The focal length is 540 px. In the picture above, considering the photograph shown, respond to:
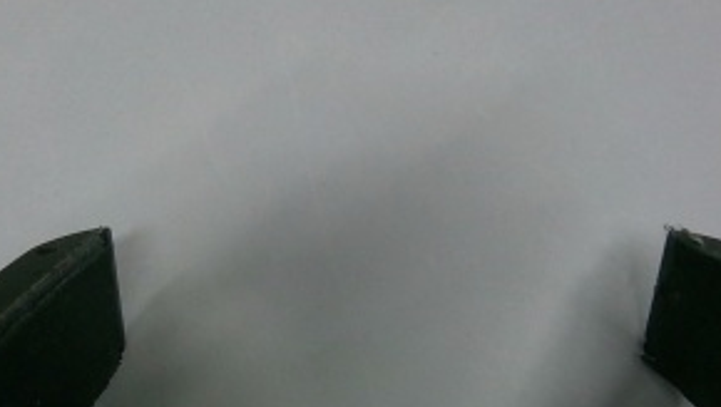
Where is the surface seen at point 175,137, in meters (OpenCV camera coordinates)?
(-0.043, -0.015, 0.124)

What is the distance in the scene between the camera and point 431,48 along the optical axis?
137mm

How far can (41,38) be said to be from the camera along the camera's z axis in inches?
5.32

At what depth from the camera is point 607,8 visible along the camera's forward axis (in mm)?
145

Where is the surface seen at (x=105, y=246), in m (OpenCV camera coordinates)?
(-0.039, 0.007, 0.082)

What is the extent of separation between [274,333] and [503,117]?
0.07 meters

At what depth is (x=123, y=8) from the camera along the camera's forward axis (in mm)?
140

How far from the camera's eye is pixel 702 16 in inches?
5.69

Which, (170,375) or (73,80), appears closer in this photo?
(170,375)

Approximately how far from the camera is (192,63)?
133 mm

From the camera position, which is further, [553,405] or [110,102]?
[110,102]

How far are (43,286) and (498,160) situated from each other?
9.4cm

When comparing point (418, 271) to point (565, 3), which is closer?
point (418, 271)

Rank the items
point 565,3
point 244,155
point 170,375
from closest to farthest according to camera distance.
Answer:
point 170,375, point 244,155, point 565,3

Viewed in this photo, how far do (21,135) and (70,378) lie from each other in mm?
76

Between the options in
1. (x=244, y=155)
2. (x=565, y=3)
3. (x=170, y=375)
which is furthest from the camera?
(x=565, y=3)

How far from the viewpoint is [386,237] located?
11.5 cm

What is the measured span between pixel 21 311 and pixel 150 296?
0.149ft

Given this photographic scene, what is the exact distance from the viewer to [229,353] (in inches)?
4.07

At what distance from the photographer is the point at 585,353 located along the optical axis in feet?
0.35

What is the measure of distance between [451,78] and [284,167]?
0.154 ft

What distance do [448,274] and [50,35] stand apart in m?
0.12

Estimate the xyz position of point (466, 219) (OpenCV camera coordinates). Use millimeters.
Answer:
(23, 4, 118)
